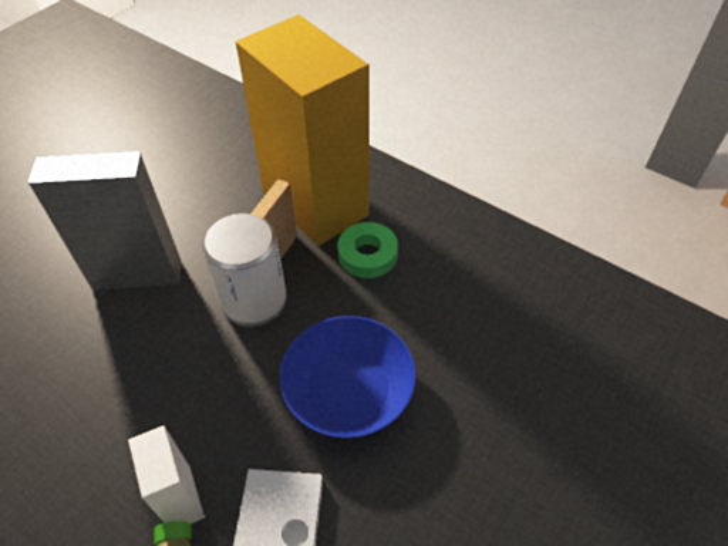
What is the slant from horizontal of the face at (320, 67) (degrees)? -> 0
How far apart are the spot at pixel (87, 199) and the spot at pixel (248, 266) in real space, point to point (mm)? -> 170
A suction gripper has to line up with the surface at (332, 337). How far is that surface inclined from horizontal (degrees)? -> 48
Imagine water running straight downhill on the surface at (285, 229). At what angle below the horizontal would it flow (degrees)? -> 90
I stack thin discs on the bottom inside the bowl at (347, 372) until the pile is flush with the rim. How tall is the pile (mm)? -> 30
